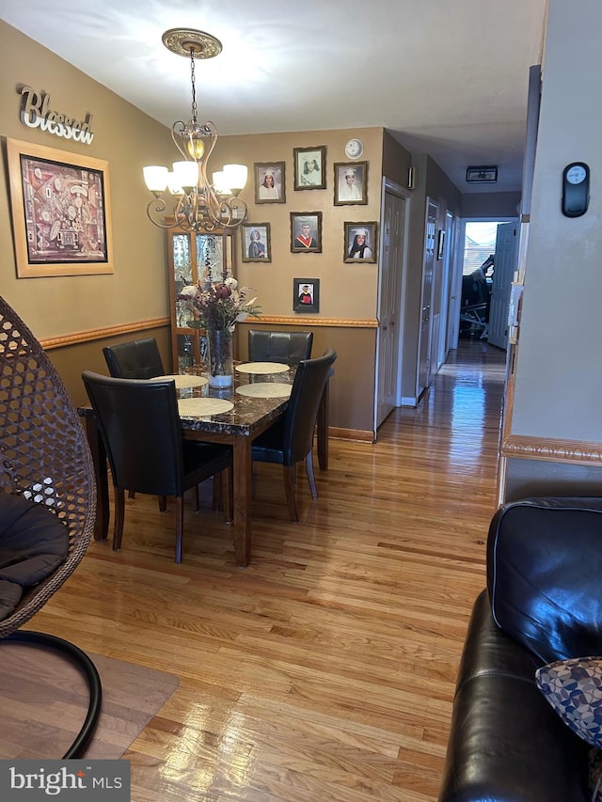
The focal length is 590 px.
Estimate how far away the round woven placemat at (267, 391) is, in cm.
324.6
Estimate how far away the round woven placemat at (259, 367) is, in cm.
387.1
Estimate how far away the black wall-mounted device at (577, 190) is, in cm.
162.8
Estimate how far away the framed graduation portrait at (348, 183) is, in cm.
432.8
